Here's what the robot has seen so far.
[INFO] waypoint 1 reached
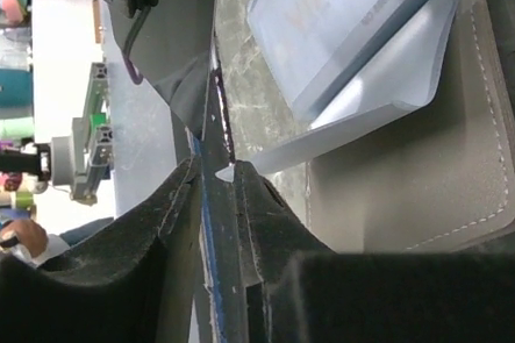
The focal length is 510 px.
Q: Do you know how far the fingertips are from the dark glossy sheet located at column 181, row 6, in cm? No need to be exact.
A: Close to 5 cm.
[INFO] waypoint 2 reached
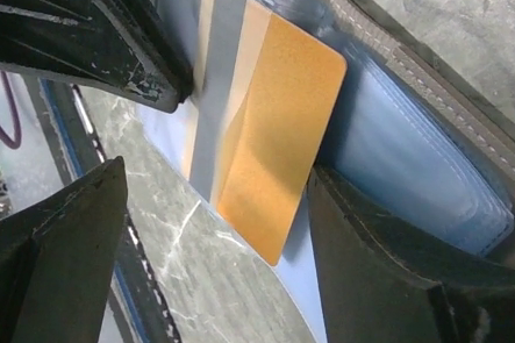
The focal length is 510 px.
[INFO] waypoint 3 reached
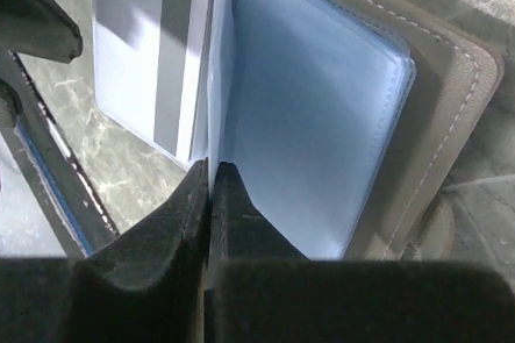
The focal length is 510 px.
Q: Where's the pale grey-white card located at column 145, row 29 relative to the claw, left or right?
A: My answer: left.
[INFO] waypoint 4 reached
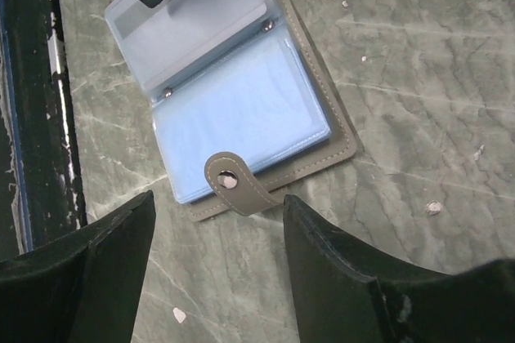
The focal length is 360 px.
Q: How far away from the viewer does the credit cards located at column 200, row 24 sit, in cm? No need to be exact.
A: Estimated at 19 cm.
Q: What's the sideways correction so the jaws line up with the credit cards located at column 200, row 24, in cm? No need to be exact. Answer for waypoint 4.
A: It's 1 cm to the left.
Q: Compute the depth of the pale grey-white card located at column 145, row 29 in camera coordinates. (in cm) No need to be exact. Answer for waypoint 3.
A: Estimated at 18 cm.
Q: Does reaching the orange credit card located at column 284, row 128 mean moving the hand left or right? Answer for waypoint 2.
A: Confirmed: right.
